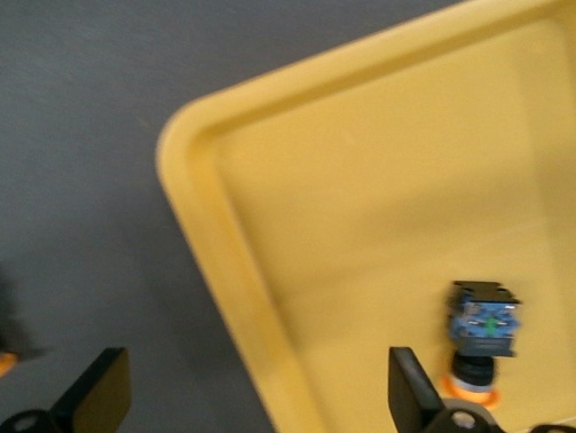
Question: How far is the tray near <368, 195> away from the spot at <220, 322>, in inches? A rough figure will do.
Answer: Somewhere around 5 in.

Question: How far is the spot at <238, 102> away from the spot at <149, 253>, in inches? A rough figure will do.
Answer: Somewhere around 5 in.

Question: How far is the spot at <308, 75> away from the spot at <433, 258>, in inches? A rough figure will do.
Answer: Somewhere around 6 in.

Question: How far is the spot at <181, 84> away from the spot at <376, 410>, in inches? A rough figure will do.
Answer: Somewhere around 11 in.

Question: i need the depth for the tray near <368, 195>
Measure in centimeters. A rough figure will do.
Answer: The tray near <368, 195> sits about 28 cm away.

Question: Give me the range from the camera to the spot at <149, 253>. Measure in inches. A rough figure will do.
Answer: The depth is 12 in.

